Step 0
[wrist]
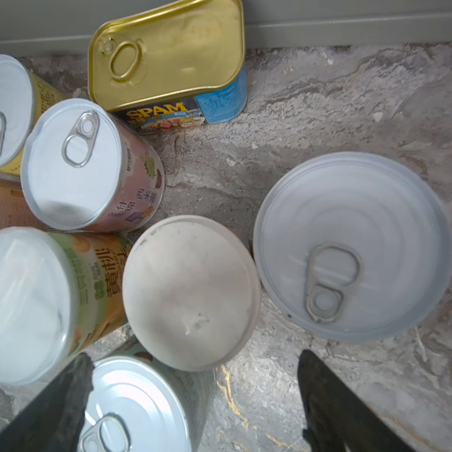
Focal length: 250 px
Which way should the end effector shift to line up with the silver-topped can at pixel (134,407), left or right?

left

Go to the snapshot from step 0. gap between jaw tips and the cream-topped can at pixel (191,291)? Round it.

roughly 1 inch

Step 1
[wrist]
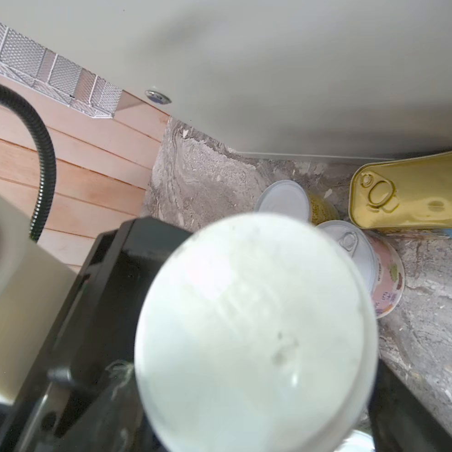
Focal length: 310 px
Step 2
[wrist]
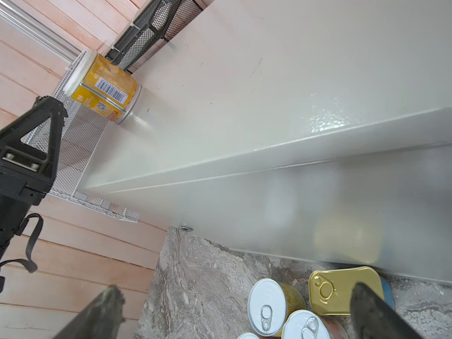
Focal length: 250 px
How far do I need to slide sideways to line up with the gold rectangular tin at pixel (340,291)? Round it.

right 6 inches

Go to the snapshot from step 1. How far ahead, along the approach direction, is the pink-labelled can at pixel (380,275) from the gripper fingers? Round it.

roughly 5 inches

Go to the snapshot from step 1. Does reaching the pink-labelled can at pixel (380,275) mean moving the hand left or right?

right

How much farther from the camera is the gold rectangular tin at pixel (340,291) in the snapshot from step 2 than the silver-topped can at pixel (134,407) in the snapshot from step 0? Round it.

8 inches

